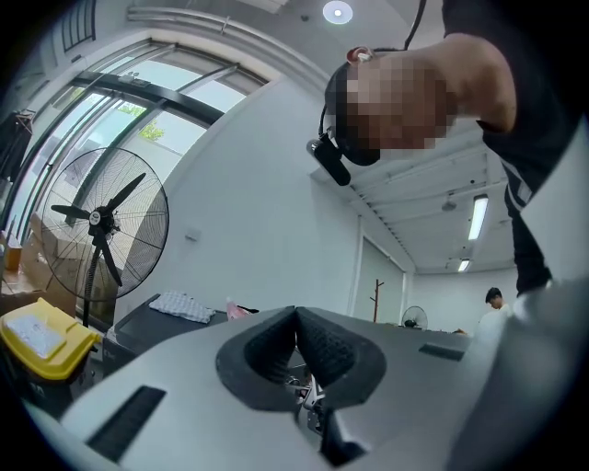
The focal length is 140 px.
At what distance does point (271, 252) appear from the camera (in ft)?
4.208

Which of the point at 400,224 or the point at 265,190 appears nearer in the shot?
the point at 265,190

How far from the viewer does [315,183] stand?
68.84 inches

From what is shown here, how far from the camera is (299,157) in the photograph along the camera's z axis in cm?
166.3

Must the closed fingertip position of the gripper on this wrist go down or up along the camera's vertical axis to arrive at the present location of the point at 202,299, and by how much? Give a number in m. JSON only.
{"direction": "down", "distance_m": 0.433}

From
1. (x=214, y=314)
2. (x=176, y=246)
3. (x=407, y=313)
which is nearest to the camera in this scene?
(x=214, y=314)

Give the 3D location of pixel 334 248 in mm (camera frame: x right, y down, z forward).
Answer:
(534, 167, 1786)

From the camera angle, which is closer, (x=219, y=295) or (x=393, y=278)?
(x=219, y=295)

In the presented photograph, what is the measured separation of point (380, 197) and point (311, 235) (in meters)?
1.554

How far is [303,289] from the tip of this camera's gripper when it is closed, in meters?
1.419

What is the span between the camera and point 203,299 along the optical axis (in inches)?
35.54

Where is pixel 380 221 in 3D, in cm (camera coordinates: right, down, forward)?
(183.0, -31.9, 265.4)

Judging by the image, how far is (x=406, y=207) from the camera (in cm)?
209.3

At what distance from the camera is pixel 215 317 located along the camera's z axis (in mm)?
520

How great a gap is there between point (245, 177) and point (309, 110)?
204.8 centimetres

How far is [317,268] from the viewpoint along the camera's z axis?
1.579 meters

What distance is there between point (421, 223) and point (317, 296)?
2644mm

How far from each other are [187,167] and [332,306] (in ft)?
7.104

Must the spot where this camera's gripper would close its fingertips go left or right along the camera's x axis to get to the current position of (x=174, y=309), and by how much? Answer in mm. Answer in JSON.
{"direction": "left", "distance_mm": 472}

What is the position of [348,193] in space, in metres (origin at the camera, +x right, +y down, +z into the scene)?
(0.868, -0.684, 2.085)

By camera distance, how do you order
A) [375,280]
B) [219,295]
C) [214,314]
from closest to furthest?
1. [214,314]
2. [219,295]
3. [375,280]

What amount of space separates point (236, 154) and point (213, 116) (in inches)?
38.91

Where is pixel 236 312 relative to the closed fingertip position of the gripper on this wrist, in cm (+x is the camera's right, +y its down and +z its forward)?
(-24.8, 26.2, 39.7)

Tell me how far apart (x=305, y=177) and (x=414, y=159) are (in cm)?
144.5

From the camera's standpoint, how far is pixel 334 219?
73.41 inches

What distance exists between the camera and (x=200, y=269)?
0.924 metres

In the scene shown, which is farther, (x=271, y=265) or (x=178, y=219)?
(x=271, y=265)
